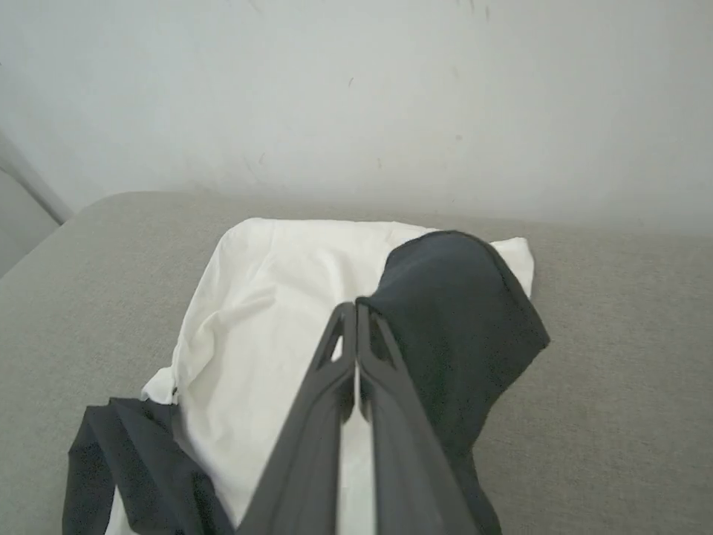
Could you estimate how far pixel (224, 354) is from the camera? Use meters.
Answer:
Around 0.342 m.
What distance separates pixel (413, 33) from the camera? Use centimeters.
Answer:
Around 43.2 cm.
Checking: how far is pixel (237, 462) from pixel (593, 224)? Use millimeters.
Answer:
Approximately 555 mm.
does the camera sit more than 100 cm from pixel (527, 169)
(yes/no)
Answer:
no
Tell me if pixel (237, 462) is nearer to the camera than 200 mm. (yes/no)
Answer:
no
